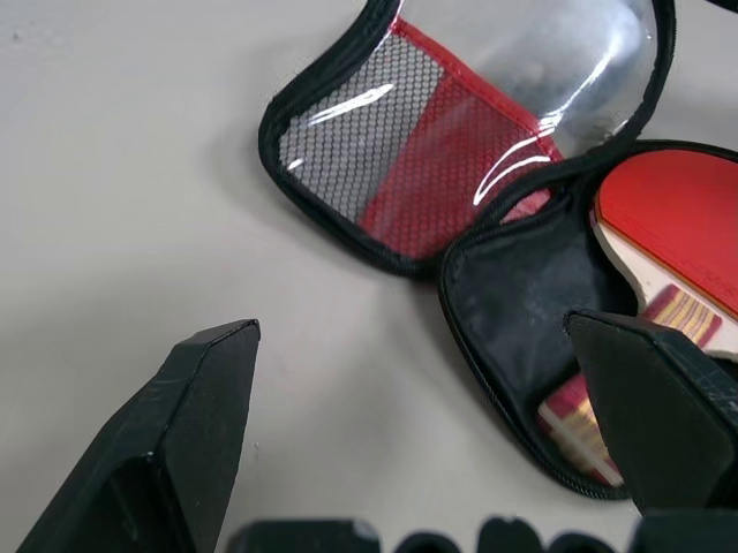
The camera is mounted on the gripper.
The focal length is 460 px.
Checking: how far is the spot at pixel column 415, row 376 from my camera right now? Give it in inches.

6.3 inches

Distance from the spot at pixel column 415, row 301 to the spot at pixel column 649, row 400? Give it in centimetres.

11.0 centimetres

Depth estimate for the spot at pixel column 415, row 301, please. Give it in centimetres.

17.9 centimetres

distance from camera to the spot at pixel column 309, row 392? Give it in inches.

5.9 inches

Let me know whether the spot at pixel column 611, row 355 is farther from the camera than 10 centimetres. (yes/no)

No

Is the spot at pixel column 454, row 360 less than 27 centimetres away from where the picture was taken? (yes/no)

Yes

